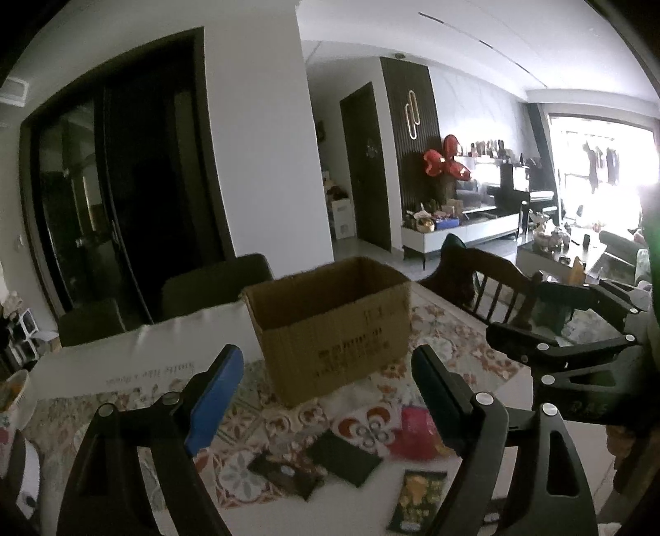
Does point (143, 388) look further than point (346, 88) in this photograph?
No

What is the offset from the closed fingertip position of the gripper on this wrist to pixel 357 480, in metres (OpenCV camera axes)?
(0.035, 0.199, 0.096)

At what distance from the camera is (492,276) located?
58.9 centimetres

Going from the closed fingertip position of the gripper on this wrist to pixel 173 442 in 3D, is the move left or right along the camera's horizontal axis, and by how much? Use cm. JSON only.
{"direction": "left", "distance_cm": 4.4}

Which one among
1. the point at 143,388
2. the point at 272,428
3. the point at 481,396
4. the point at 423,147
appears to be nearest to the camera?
the point at 481,396

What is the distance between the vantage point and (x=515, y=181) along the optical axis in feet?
8.890

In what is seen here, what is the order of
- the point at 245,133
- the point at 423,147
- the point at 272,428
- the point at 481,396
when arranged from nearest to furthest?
the point at 481,396
the point at 272,428
the point at 245,133
the point at 423,147

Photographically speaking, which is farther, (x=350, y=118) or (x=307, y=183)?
(x=350, y=118)

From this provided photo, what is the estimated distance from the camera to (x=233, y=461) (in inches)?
10.35

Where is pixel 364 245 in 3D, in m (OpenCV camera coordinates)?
(0.509, -0.465, 3.387)

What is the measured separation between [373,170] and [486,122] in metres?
1.892

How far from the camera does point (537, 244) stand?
1530 mm

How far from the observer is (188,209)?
1337 millimetres

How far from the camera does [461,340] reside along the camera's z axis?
16.69 inches

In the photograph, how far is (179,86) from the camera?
1.017m

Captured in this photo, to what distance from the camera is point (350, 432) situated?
0.298 metres

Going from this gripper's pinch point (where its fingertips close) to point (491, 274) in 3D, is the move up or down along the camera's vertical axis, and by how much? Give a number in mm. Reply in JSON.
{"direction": "up", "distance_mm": 51}

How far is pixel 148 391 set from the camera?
0.386m

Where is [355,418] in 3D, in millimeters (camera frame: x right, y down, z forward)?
(40, 195, 319)

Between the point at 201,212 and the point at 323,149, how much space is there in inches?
127.52

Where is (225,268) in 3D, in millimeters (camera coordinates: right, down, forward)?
(-311, -36, 731)

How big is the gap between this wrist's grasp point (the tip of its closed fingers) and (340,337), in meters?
0.207

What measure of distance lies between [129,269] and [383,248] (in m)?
2.757

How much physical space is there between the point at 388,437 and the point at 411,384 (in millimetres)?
104

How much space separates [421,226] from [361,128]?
5.055 feet

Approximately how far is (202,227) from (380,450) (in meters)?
1.479

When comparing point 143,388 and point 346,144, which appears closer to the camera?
point 143,388
